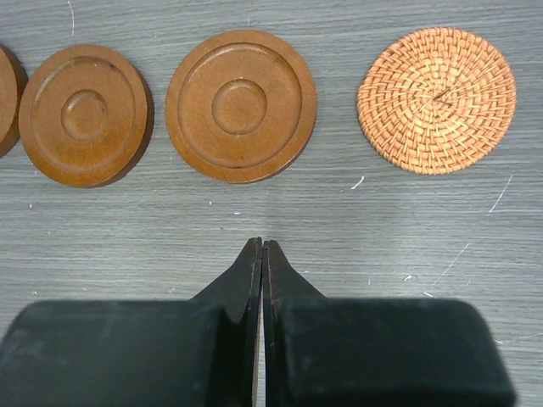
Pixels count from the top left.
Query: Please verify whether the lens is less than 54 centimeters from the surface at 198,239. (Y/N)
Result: Y
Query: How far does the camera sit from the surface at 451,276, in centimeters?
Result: 22.0 centimeters
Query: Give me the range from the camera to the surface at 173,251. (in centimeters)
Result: 24.9 centimeters
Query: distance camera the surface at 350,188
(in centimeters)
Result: 23.1 centimeters
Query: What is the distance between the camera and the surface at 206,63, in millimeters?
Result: 241 millimeters
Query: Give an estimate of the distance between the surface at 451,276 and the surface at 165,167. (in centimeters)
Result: 21.6 centimeters
